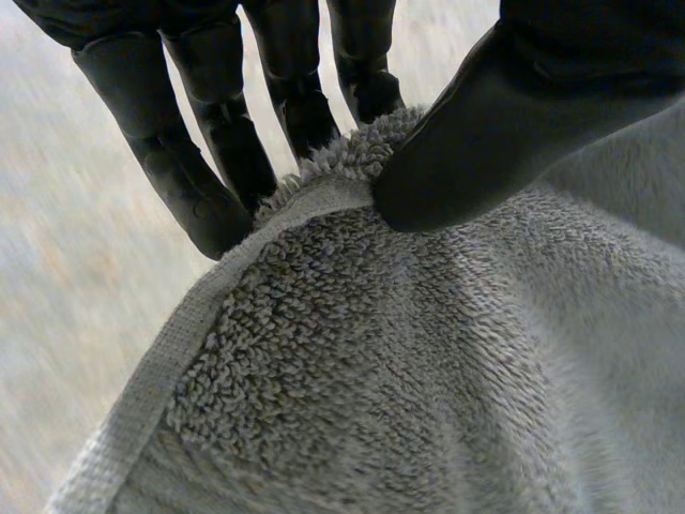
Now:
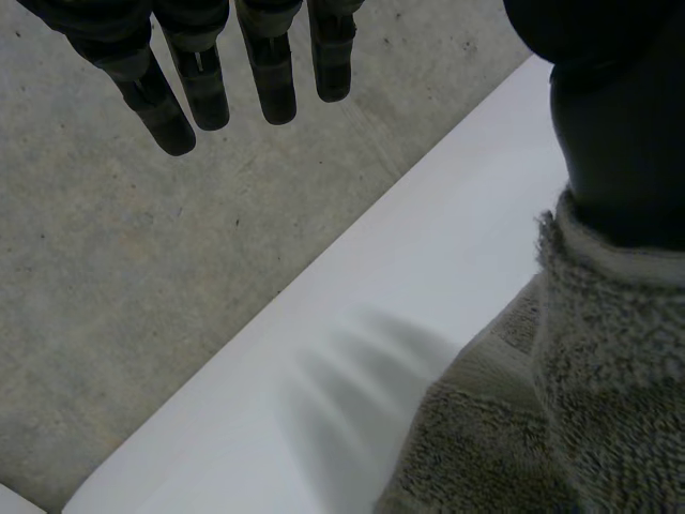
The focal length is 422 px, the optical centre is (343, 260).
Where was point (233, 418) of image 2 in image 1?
out of view
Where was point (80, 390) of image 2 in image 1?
out of view
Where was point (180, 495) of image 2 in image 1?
out of view
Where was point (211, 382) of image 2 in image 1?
out of view
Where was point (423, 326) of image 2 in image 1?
out of view
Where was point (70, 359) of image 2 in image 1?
out of view
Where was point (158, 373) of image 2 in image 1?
out of view
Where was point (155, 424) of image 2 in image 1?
out of view
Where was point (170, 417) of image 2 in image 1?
out of view
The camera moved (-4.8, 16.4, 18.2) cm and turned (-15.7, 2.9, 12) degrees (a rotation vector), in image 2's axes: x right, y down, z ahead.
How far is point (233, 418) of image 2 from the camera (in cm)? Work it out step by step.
In image 1: out of view, so can't triangulate
Estimated depth ≈ 35.3 cm
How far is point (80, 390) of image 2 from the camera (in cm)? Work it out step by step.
In image 1: out of view, so can't triangulate
Estimated depth ≈ 45.4 cm
